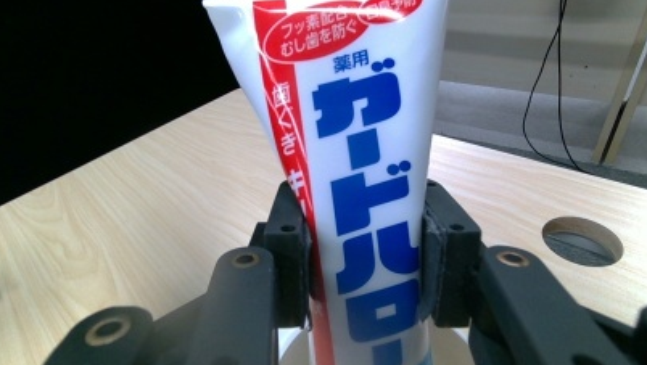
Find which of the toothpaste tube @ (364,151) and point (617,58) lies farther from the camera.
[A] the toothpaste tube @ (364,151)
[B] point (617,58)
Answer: B
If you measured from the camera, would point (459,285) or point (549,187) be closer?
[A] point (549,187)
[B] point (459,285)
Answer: B
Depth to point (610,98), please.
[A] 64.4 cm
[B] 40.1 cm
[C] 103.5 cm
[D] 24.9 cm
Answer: C
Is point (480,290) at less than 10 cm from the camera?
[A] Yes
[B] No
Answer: A
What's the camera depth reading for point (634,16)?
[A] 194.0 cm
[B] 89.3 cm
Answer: B
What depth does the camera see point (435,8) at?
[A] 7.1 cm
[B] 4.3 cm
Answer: A
